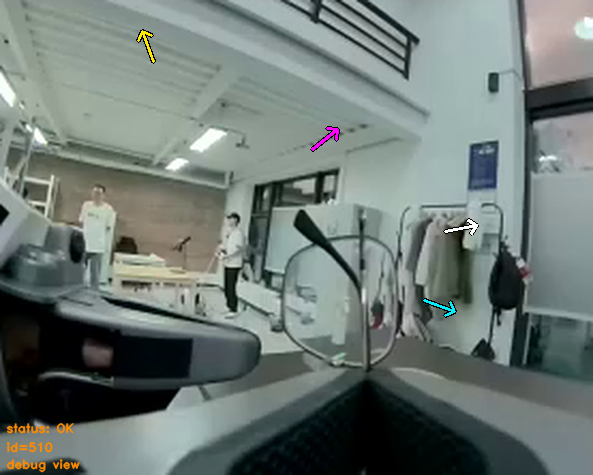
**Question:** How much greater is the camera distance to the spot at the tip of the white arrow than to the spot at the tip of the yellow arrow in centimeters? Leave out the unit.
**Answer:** 33

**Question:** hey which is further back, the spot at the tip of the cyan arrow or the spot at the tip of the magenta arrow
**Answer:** spot at the tip of the magenta arrow

